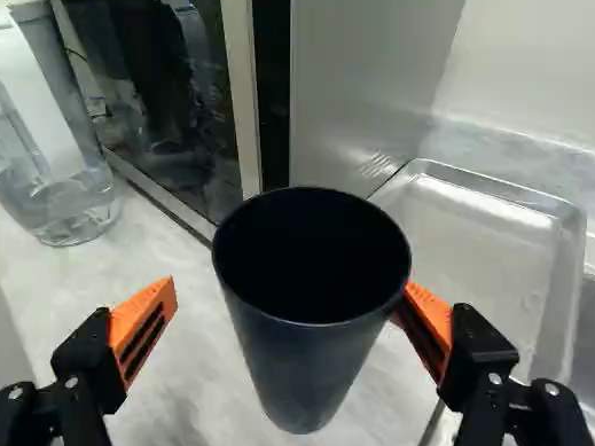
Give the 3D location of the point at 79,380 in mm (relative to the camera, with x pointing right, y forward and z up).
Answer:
(-81, 94, -59)

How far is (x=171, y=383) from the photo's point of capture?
0.221m

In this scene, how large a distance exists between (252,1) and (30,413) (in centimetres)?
19.9

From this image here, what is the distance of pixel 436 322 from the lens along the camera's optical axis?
5.15 inches

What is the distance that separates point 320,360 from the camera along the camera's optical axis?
0.356 ft

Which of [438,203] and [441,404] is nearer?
[441,404]

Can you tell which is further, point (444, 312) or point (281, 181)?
point (281, 181)

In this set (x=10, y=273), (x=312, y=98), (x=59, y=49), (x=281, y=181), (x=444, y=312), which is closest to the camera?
(x=444, y=312)

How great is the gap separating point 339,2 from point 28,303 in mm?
403

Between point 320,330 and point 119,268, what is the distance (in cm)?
30.6

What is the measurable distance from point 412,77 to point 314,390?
0.331 meters

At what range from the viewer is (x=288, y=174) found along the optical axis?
0.206m

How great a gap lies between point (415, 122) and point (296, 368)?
393mm

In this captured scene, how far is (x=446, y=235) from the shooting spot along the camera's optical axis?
360 millimetres

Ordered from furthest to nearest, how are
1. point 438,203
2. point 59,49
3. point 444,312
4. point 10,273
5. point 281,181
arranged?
point 438,203 > point 10,273 > point 59,49 > point 281,181 > point 444,312

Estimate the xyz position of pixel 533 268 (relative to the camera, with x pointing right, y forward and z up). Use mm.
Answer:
(266, 316, -51)

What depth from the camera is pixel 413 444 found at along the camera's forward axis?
0.196m

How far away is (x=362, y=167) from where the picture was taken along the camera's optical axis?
31.3cm

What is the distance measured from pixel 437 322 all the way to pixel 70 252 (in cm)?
40.4

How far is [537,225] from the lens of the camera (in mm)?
372

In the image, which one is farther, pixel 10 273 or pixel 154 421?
pixel 10 273

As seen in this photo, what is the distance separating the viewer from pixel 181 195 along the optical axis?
0.979 feet

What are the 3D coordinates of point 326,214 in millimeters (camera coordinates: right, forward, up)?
(16, 159, 5)
